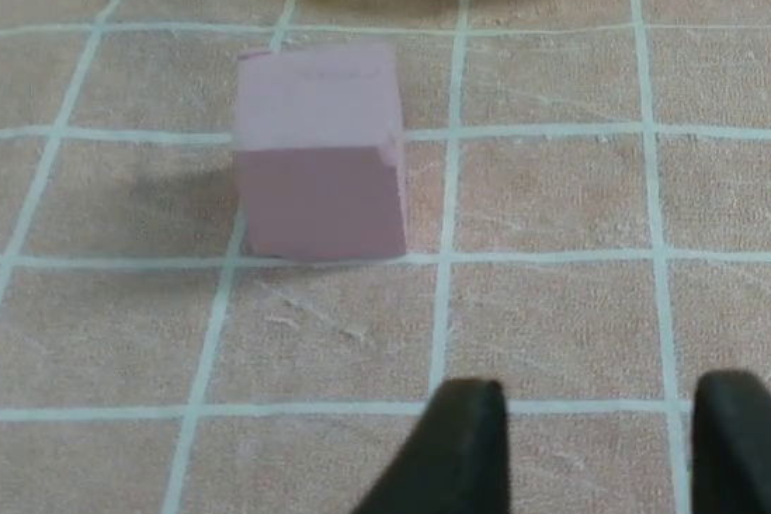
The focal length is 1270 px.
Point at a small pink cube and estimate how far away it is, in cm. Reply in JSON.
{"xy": [322, 127], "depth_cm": 27.0}
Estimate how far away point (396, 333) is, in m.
0.274
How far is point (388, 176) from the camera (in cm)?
27.2
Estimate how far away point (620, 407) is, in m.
0.260
